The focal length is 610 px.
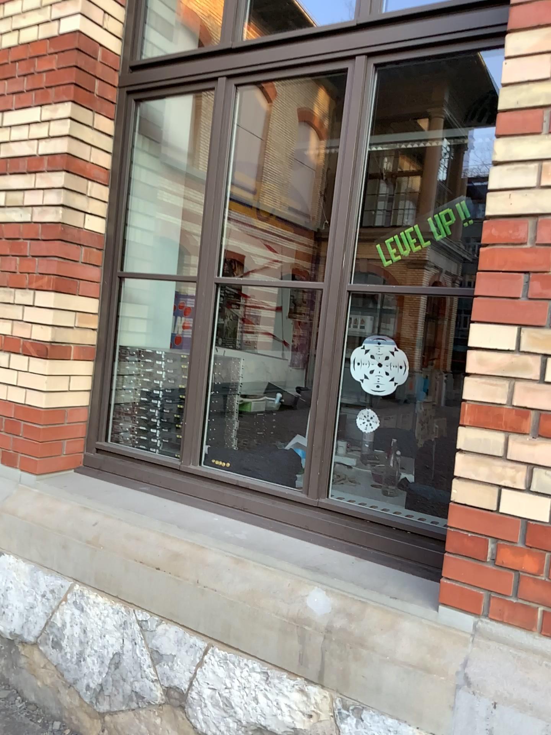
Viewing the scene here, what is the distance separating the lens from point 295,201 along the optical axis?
4938mm

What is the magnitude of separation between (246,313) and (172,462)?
215cm

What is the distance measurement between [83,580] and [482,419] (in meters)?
1.55

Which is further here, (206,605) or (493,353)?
(206,605)

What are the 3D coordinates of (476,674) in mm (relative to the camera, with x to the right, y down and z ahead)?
(511, 797, 1541)

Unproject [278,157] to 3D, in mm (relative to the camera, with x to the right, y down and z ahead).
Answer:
(32, -1607, 4859)

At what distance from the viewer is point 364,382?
2162 mm

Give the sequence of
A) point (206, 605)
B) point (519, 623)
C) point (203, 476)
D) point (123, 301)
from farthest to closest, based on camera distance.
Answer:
1. point (123, 301)
2. point (203, 476)
3. point (206, 605)
4. point (519, 623)

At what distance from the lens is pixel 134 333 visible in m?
3.07

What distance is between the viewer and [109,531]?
7.34ft

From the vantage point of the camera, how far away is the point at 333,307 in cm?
215

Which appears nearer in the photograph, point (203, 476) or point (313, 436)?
point (313, 436)

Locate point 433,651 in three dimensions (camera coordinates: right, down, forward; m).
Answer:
(0.42, 0.77, 1.61)

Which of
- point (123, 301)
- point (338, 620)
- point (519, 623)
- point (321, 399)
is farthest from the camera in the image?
point (123, 301)

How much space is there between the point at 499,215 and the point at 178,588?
1.52 m

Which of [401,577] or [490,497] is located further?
[401,577]

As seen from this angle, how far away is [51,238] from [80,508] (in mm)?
1124

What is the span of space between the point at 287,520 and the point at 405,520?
0.42 m

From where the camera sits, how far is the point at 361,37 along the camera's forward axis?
6.77 feet

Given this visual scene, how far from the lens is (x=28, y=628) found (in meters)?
2.40

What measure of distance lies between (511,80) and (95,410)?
206 cm

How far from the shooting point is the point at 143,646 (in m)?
2.09

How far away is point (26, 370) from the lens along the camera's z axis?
261cm
